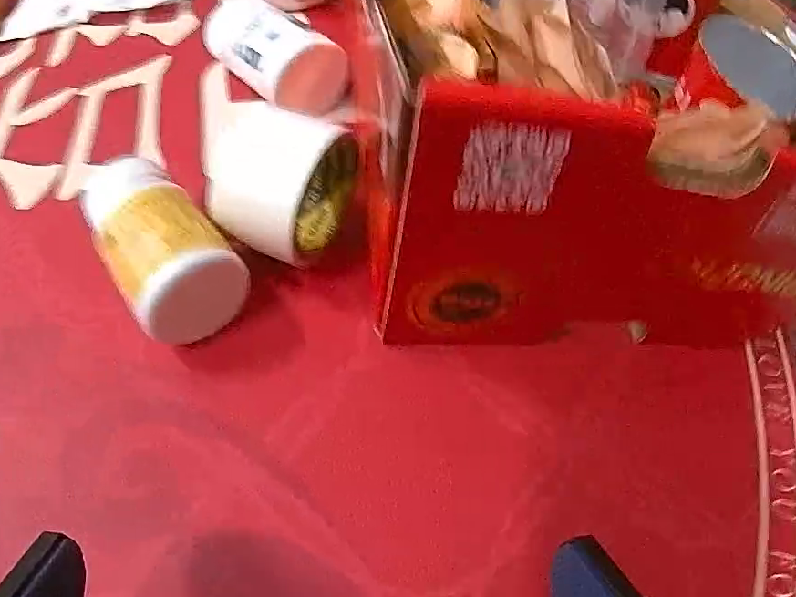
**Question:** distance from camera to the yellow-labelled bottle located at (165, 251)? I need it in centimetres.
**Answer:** The depth is 14.9 centimetres.

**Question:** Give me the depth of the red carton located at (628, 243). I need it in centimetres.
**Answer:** Around 12.8 centimetres.

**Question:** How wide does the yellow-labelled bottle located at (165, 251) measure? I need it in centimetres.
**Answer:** Probably around 3.4 centimetres.

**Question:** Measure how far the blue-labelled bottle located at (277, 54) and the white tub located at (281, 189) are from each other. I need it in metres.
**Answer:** ~0.095 metres

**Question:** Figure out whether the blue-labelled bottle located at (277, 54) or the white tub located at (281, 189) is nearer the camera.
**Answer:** The white tub is closest.

